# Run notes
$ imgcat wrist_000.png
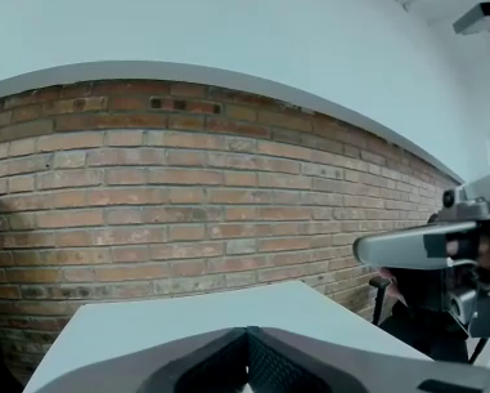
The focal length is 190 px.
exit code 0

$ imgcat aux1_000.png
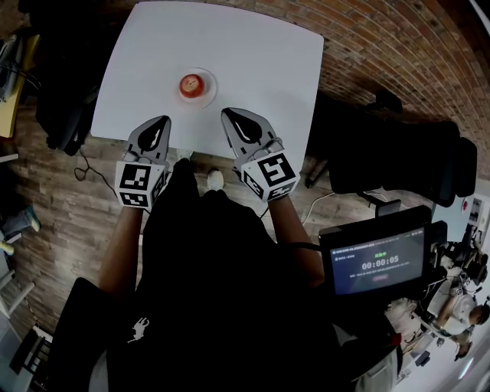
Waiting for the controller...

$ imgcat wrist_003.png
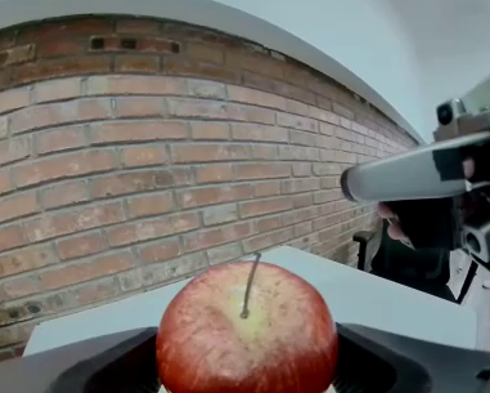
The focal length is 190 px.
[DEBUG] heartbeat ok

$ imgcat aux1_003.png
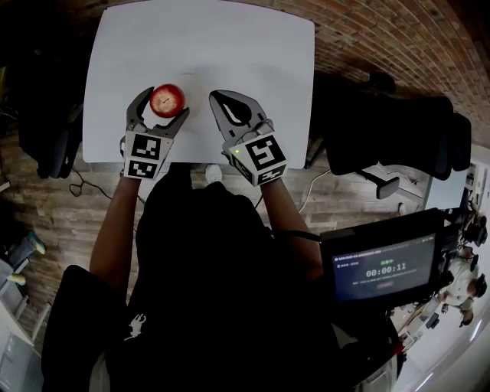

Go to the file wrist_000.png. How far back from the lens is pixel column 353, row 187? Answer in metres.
Maybe 0.843 m.

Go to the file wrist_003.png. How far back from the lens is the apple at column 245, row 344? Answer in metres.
The depth is 0.048 m.

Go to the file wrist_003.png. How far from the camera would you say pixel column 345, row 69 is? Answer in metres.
0.676 m or so.

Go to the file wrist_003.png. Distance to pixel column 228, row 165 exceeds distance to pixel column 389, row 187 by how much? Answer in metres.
That's about 0.451 m.

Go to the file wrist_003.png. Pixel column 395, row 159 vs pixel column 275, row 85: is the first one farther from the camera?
No

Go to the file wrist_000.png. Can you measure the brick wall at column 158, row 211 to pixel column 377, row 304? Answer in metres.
Estimated: 1.116 m.

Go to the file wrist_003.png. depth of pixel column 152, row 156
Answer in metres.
The camera is 0.439 m from pixel column 152, row 156.

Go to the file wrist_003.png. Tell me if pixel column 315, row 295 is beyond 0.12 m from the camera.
No

